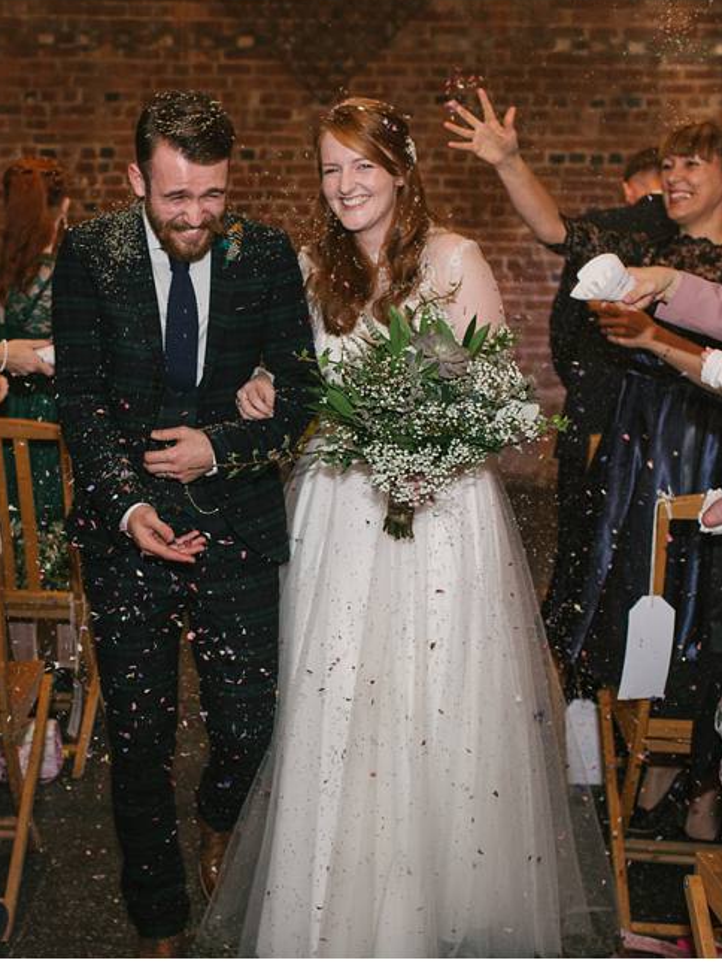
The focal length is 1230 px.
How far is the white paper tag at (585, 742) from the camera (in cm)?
370.1
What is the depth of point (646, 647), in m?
2.904
